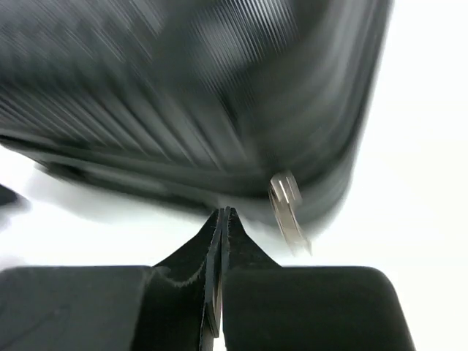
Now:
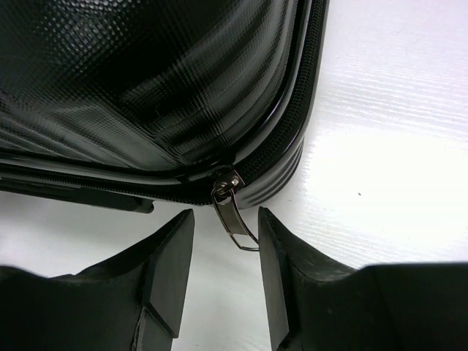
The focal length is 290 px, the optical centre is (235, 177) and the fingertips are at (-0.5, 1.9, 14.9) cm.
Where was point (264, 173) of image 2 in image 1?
[313, 181]
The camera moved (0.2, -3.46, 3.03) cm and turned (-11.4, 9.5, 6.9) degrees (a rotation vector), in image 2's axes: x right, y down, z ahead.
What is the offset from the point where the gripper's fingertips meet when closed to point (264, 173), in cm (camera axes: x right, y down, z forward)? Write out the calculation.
Same point in image 1: (313, 181)
Lens distortion: small
Without the rotation = (313, 181) rotated by (11.4, -9.5, -6.9) degrees = (261, 117)
Disparity in y = 117 - 173 = -56 px
Pixels from centre = 117 - 177 = -60 px
Depth = (focal length * move down - pixels from centre * move ahead) / disparity = (290 * (-3.46) - (-60) * 3.03) / (-56) = (-1003.4 - (-181.8)) / (-56) = -821.6 / (-56) = 14.7 cm
Right of the camera = (x - centre x) * depth / focal length = (264 - 235) * 14.7 / 290 = 1.5 cm
Down from the camera = (y - centre y) * depth / focal length = (173 - 177) * 14.7 / 290 = -0.2 cm
From the fingertips = (right, down, depth) - fingertips = (1.5, -0.2, 14.7) - (-0.5, 1.9, 14.9) = (2.0, -2.1, -0.2) cm
Would the fingertips close on that exact spot? maybe
